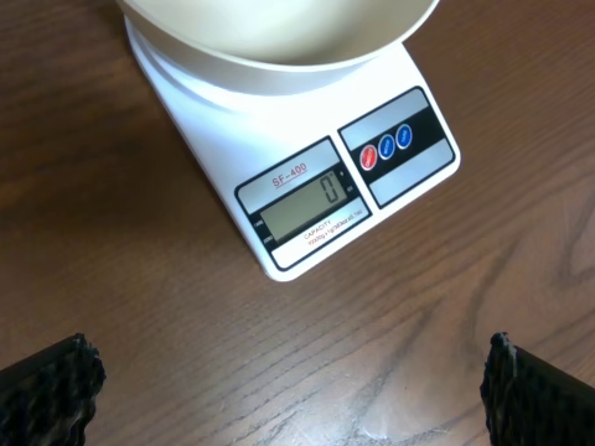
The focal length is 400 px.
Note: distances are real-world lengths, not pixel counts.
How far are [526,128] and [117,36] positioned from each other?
0.951ft

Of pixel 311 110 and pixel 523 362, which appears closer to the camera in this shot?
pixel 523 362

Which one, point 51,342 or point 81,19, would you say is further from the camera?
point 81,19

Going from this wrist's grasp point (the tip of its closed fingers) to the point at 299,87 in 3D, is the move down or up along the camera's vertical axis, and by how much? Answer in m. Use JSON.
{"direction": "up", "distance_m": 0.095}

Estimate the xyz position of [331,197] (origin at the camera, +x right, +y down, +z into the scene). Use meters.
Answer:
(0.020, -0.015, 0.239)

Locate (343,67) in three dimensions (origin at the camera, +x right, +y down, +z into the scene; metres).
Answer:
(0.019, -0.063, 0.163)

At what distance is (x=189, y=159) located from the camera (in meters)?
0.239

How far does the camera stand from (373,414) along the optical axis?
9.56 inches

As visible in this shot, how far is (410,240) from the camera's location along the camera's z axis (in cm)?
26.5

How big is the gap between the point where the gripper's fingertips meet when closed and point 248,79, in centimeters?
11.7

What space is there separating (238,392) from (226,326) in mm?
37

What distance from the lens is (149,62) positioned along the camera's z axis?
220 mm

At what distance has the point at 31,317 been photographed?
20.8 centimetres

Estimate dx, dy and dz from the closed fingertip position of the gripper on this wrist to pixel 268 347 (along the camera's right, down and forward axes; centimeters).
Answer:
(-1.5, 3.9, 13.9)

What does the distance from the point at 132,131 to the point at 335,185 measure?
123mm

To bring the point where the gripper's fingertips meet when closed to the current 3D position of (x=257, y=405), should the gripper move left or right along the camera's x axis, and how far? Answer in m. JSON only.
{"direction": "left", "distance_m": 0.021}

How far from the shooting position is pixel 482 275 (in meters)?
0.274

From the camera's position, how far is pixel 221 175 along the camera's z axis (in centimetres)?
22.1

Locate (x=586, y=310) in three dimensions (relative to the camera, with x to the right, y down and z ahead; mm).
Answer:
(210, 63, 290)

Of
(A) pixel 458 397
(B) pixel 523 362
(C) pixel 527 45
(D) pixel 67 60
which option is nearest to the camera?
(B) pixel 523 362

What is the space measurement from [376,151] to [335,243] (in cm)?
6.2

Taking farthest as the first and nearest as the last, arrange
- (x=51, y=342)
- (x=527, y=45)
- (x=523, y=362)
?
(x=527, y=45), (x=51, y=342), (x=523, y=362)

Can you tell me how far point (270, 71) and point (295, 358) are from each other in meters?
0.162

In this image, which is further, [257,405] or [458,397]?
[458,397]

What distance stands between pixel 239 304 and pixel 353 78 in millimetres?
153

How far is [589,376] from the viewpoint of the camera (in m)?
0.283

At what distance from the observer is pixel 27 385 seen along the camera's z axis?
0.232ft
